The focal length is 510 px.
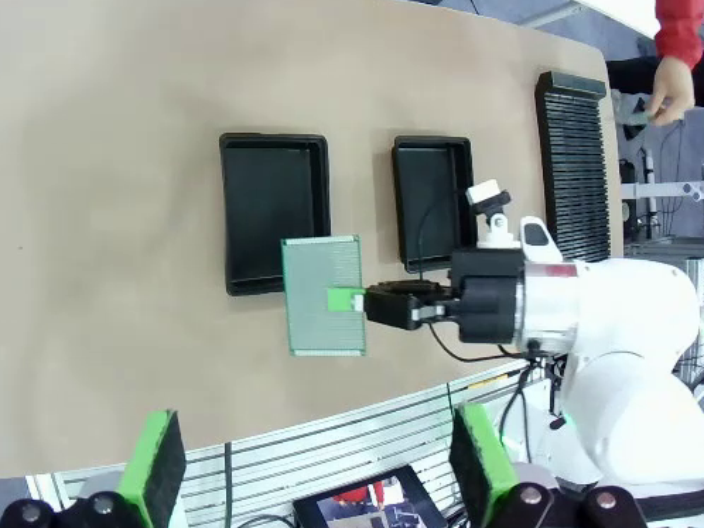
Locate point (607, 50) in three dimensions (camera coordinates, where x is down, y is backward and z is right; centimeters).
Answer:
(-119.3, -244.4, 145.5)

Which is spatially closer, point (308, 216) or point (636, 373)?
point (636, 373)

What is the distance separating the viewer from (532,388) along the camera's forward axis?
1.058 meters

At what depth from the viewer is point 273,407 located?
2.115ft

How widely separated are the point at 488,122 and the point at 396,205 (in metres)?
0.238

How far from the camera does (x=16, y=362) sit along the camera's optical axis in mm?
485

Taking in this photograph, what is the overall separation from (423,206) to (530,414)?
0.539 meters

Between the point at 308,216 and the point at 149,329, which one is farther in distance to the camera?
the point at 308,216

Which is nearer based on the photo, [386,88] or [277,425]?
[277,425]

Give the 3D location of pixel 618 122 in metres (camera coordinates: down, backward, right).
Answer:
(-0.735, -2.345, 1.405)

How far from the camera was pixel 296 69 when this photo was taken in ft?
2.066

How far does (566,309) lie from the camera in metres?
0.408

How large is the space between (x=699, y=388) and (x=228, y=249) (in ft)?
6.021

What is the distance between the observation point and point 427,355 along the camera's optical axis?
76.1 centimetres

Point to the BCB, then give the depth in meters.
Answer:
(324, 295), 0.495 meters

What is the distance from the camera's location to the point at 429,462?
956 millimetres

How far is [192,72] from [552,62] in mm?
671

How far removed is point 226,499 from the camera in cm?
71.2
